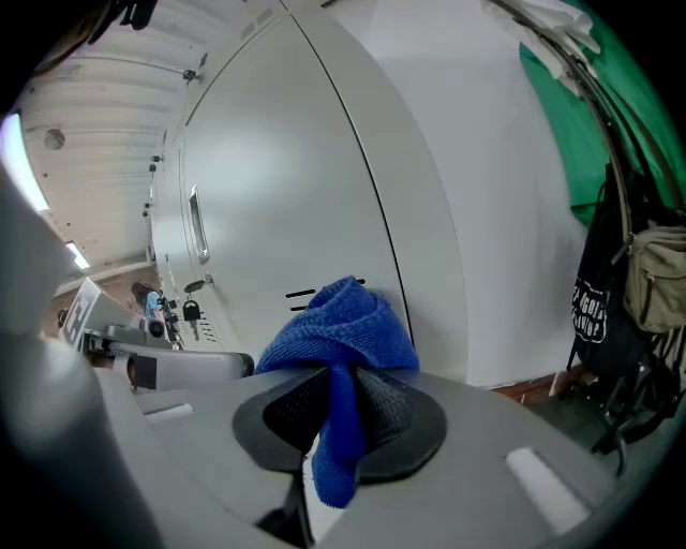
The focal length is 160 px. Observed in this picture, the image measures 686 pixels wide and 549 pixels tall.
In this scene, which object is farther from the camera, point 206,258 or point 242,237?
point 206,258

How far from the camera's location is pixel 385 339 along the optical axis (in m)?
0.09

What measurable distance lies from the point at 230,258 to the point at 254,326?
0.07m

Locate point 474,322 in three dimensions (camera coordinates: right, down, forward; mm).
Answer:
(79, 27, 80)

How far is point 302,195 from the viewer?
9.2 centimetres

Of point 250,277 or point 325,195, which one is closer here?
point 325,195

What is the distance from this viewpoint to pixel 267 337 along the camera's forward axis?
14.6 cm

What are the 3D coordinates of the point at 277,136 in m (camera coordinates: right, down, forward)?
(-0.047, -0.100, 0.088)

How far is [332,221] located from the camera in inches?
3.45

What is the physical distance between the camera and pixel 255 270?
0.13m

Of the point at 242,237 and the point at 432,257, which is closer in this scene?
the point at 432,257

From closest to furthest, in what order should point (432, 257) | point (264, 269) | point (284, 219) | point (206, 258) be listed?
point (432, 257) < point (284, 219) < point (264, 269) < point (206, 258)

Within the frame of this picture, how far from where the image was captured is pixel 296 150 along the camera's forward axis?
85 mm

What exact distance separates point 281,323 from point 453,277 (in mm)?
129

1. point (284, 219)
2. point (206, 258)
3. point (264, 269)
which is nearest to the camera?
point (284, 219)

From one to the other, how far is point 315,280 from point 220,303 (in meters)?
0.16

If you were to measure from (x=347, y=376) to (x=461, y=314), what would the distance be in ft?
0.25

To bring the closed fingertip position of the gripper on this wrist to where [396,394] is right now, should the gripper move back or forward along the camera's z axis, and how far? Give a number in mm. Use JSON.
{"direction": "back", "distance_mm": 45}

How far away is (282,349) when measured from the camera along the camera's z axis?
3.69 inches

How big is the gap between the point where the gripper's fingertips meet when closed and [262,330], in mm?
84

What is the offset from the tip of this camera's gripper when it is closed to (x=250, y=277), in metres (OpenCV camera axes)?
(-0.076, -0.053, 0.027)

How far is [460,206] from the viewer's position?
67 mm

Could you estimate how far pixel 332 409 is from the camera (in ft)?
0.28

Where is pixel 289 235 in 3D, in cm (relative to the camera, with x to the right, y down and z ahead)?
(-3.5, -2.8, 10.3)

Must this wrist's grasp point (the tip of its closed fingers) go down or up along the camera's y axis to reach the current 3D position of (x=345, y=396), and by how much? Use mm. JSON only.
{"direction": "down", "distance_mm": 22}

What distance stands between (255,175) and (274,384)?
0.459 ft

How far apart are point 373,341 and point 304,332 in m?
0.04
